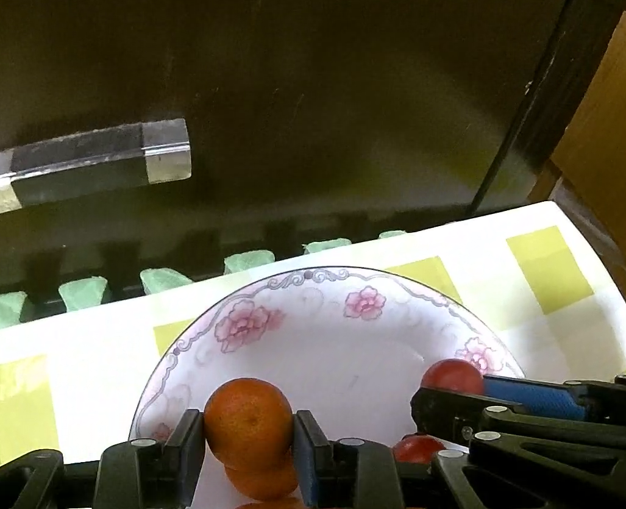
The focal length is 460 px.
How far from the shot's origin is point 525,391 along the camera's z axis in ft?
0.532

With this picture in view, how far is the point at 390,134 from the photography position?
0.725ft

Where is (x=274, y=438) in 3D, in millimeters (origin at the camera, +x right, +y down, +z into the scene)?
(-11, 58, 135)

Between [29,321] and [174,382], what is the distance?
0.315 ft

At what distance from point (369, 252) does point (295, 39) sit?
0.431 ft

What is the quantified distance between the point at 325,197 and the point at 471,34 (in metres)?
0.114

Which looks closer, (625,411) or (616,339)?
(625,411)

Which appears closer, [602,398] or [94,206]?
[602,398]

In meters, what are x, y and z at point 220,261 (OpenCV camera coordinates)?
(-0.051, 0.003, 0.251)

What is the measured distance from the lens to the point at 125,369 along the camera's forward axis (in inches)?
7.79

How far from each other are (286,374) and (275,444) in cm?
6.8

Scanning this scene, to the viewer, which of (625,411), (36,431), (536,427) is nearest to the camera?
(536,427)

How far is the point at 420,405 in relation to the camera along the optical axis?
0.553ft

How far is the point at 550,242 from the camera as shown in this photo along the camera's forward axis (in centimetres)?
29.4

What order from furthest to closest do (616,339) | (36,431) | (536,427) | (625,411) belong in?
(616,339), (36,431), (625,411), (536,427)

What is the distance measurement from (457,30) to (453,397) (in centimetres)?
15.5

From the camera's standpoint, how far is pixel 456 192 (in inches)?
10.76

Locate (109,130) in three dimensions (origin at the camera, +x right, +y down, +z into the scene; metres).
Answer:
(-0.080, -0.052, 0.166)

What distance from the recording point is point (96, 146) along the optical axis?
159mm

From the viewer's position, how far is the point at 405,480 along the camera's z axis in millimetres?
93

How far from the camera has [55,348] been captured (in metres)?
0.195

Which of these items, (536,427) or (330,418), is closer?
(536,427)

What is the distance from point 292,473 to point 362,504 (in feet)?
0.257
